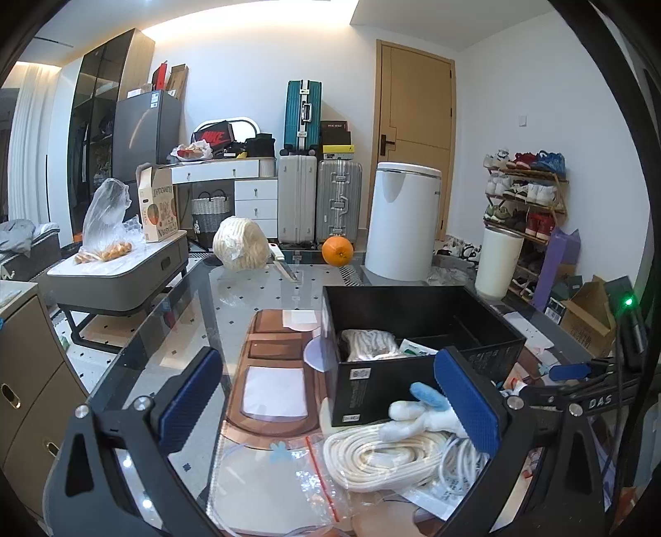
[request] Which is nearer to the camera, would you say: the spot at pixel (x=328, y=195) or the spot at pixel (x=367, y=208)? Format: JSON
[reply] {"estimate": "spot at pixel (x=328, y=195)"}
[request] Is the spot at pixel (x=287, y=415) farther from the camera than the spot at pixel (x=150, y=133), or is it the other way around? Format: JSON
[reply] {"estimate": "spot at pixel (x=150, y=133)"}
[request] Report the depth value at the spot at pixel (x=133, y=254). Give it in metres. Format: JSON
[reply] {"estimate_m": 0.780}
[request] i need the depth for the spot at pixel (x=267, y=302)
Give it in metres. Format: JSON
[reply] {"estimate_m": 0.369}
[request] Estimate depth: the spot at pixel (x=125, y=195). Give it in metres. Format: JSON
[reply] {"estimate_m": 0.748}
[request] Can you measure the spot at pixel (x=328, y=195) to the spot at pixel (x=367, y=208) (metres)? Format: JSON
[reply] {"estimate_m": 0.702}
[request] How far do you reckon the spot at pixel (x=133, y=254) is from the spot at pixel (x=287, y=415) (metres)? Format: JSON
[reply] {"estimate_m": 0.965}
